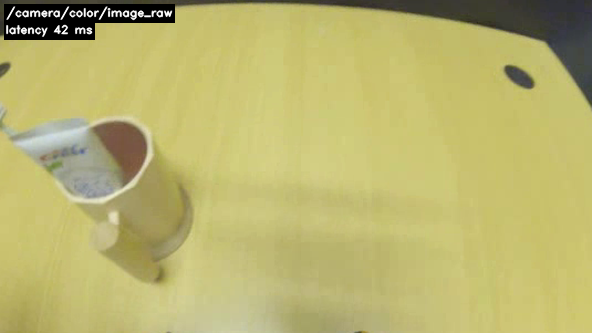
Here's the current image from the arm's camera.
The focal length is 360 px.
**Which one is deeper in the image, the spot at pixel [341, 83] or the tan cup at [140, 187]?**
The spot at pixel [341, 83]

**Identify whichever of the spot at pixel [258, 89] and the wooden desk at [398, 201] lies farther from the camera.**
The spot at pixel [258, 89]

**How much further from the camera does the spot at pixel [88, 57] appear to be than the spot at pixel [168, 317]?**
7.3 inches

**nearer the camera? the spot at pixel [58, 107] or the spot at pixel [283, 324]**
The spot at pixel [283, 324]

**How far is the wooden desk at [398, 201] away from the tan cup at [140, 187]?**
9.1 inches

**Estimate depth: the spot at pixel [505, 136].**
15.1 inches

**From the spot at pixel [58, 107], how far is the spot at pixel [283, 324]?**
16.0 inches

